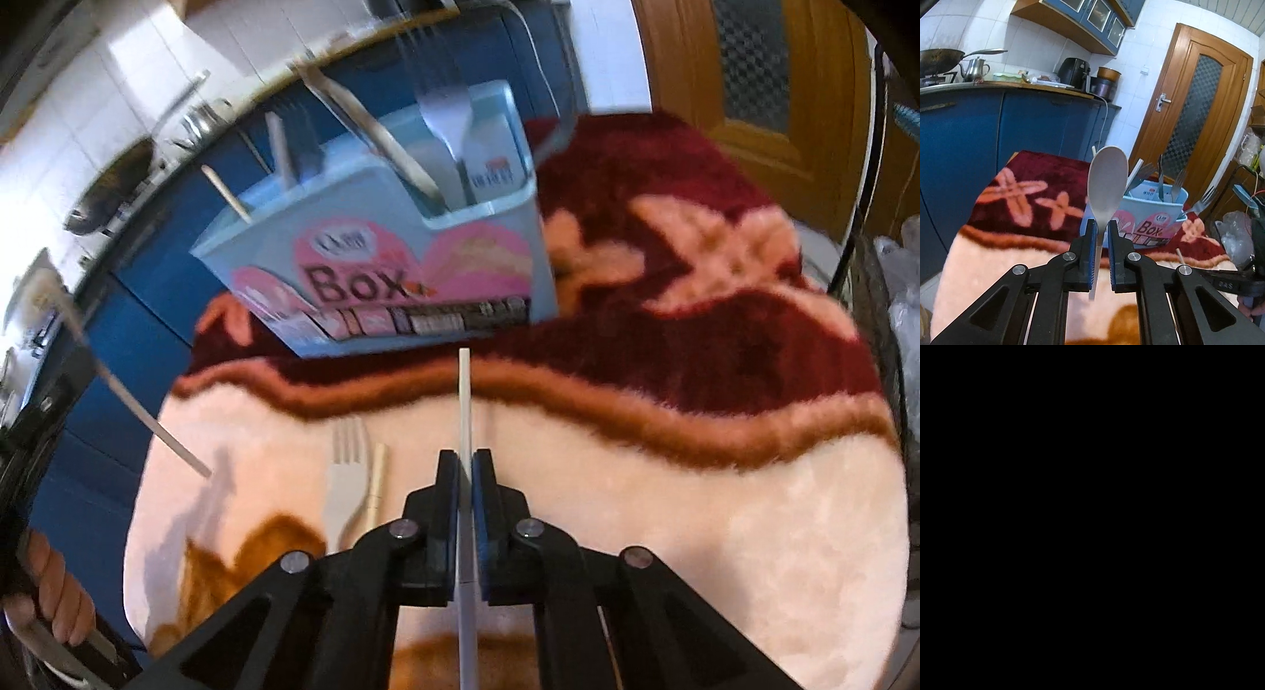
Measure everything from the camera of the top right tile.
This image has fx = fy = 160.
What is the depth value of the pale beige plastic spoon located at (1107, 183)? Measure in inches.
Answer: 4.6 inches
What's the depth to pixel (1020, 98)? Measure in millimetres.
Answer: 595 millimetres
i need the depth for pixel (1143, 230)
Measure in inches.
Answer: 9.6 inches
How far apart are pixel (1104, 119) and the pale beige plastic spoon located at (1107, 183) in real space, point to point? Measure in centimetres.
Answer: 138.1 centimetres
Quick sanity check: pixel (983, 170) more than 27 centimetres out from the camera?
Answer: yes
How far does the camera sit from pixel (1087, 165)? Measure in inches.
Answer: 20.5 inches
